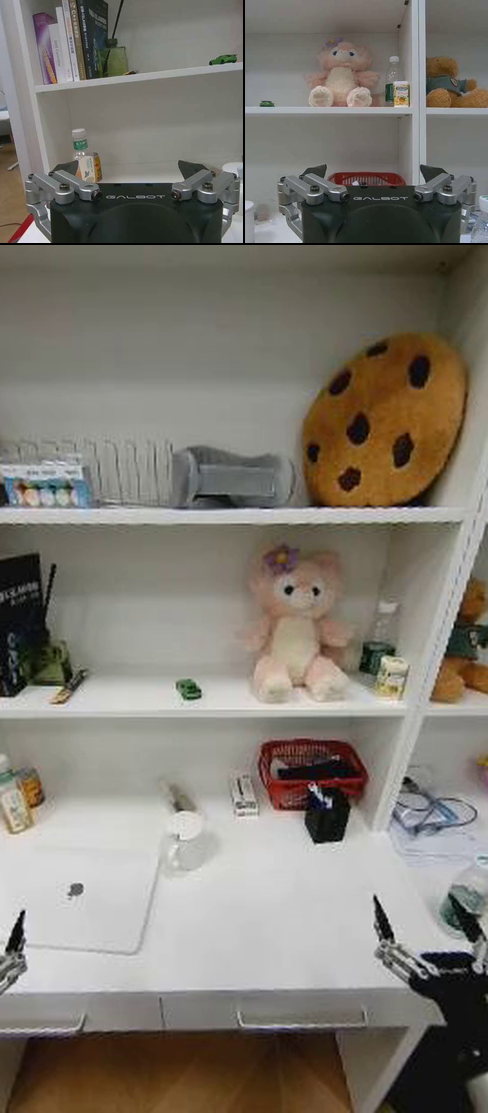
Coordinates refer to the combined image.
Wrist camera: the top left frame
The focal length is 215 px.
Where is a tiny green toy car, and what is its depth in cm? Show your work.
Position in the image: (223, 59)
Endpoints: (210, 60), (237, 57)
Apparent span = √((237 - 210)² + (60 - 57)²) = 27 px
Physical span ≈ 7.2 cm
Distance = focal length × physical span / apparent span = 215 × 7.2 / 27 = 57.3 cm
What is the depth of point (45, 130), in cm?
63.0
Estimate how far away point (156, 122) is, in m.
0.81
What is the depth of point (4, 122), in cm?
439.6
